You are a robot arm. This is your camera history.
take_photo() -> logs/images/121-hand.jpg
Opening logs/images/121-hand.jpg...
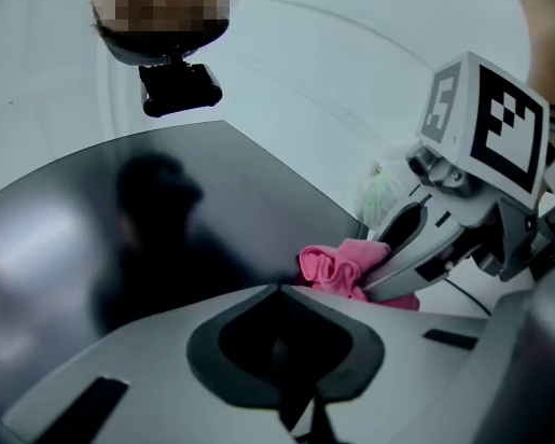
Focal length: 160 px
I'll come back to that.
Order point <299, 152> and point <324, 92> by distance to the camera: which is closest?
Point <324, 92>.
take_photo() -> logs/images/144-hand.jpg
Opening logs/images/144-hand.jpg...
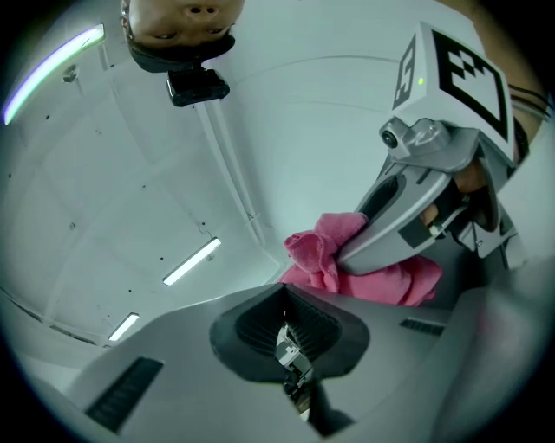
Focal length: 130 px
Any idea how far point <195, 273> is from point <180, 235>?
96.1 cm.
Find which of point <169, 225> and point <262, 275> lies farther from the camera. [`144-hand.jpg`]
Point <262, 275>.
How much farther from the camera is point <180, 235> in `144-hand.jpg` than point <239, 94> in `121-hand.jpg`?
128.8 cm.
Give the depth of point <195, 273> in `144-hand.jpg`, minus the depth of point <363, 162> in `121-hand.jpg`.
182.1 cm.
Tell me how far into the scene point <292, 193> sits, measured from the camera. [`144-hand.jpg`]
167.2 cm.
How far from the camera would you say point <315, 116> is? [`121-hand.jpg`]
55.2 cm.
